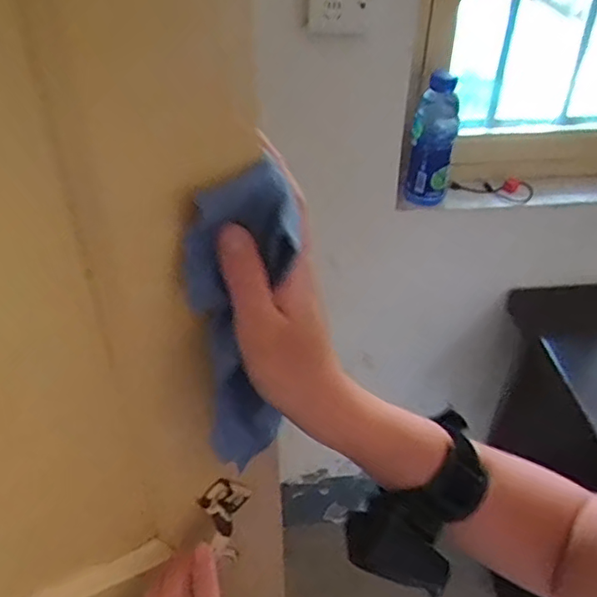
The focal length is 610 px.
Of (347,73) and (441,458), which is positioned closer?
(441,458)

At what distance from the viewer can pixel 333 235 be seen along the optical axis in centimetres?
110.3

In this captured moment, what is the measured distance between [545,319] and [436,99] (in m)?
0.527

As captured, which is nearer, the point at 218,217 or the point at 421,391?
the point at 218,217

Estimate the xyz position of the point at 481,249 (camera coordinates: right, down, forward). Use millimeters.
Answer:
(313, -83, 1042)

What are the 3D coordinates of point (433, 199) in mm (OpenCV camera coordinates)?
(219, -160, 987)

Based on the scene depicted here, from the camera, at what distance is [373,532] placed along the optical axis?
1.164 ft

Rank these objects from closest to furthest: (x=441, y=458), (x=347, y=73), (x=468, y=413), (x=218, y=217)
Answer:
(x=218, y=217) < (x=441, y=458) < (x=347, y=73) < (x=468, y=413)

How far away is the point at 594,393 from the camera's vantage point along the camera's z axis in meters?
1.331

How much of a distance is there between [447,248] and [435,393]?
1.408 feet

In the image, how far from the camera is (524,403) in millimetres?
1350

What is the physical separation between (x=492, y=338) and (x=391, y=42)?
0.665 metres

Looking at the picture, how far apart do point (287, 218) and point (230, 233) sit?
0.089 feet

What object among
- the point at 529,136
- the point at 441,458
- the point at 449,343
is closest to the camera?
the point at 441,458

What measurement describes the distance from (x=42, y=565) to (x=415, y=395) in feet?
3.498

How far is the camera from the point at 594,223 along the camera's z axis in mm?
1016

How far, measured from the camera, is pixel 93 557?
404mm

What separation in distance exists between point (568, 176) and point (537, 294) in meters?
0.219

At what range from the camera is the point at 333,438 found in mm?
326

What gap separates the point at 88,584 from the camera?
406mm

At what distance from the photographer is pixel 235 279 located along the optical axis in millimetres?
287

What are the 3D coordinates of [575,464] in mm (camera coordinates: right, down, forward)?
(641, 383, 1410)
